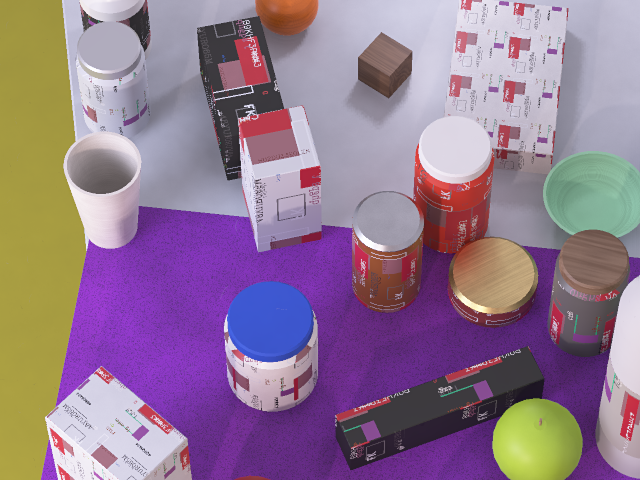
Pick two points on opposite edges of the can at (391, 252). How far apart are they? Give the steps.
Actual size ≈ 6.4 cm
Opposite edges: (352, 252), (421, 252)
Apparent size = 421 - 352 = 69 px
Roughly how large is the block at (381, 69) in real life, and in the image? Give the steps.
Actual size ≈ 5.3 cm
Opposite edges: (371, 87), (398, 43)
Apparent size = √((398 - 371)² + (87 - 43)²) = 52 px
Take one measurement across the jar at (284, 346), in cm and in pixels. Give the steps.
Actual size ≈ 8.4 cm
Opposite edges: (225, 346), (317, 346)
Apparent size = 317 - 225 = 92 px
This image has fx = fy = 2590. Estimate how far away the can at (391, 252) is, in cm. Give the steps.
Depth = focal length · actual size / apparent size = 2590 · 6.4 / 69 = 240.2 cm
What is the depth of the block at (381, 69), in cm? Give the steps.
Depth = focal length · actual size / apparent size = 2590 · 5.3 / 52 = 264.0 cm
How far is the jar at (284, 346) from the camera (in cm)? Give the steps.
Depth = focal length · actual size / apparent size = 2590 · 8.4 / 92 = 236.5 cm
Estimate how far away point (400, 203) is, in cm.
239.0
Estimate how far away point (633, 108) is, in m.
2.591
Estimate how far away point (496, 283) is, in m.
2.446
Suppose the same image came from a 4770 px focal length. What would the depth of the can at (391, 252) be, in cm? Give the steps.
Depth = focal length · actual size / apparent size = 4770 · 6.4 / 69 = 442.4 cm
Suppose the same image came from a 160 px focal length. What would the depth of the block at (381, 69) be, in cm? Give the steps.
Depth = focal length · actual size / apparent size = 160 · 5.3 / 52 = 16.3 cm
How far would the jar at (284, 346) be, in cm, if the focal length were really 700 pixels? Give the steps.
Depth = focal length · actual size / apparent size = 700 · 8.4 / 92 = 63.9 cm
